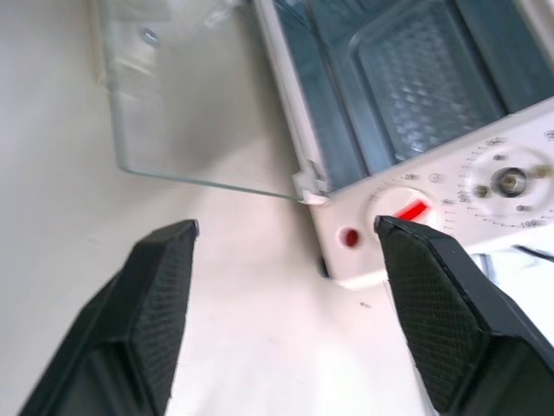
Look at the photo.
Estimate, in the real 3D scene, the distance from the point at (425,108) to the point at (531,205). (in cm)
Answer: approximately 23.6 cm
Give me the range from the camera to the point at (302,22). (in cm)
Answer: approximately 40.9 cm
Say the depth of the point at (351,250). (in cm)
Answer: approximately 23.1 cm
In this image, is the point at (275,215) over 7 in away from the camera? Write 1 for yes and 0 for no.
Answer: 1
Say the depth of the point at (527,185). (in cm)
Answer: approximately 18.6 cm
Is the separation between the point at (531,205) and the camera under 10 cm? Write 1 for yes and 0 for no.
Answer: 0
